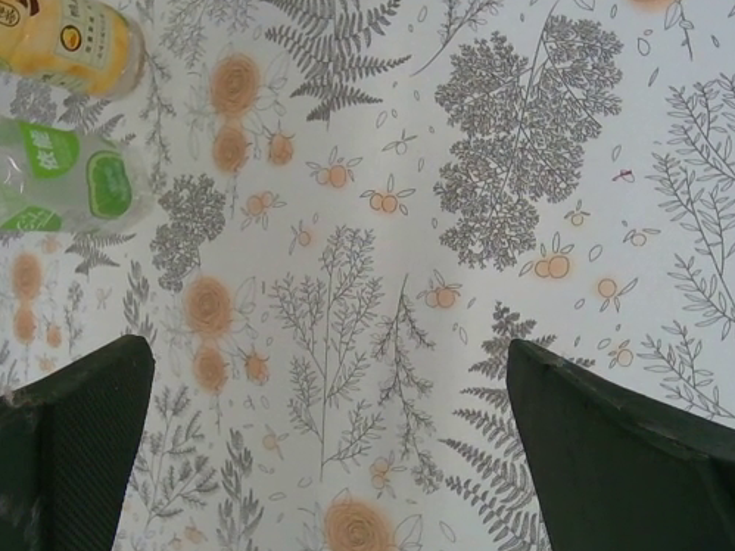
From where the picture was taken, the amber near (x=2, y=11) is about 30.2 cm away.
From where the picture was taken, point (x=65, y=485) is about 9.5 cm away.
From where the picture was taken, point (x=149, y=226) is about 40.3 cm away.
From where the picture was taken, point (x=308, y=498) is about 35.7 cm away.
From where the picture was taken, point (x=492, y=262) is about 30.8 cm away.
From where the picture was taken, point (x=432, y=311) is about 32.1 cm away.
